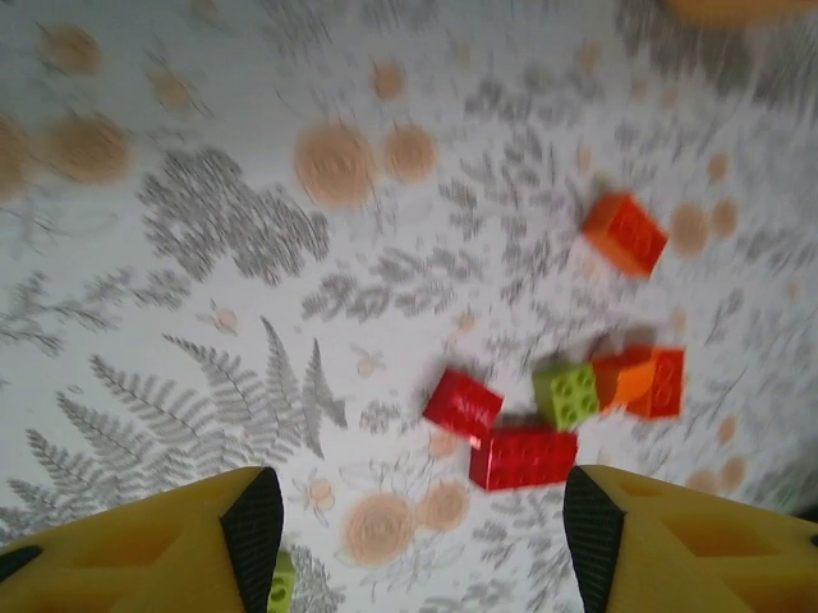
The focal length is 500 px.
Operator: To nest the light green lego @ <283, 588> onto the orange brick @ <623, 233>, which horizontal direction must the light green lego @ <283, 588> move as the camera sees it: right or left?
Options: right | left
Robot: right
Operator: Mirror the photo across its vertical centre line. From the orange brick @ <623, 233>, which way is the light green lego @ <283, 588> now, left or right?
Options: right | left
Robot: right
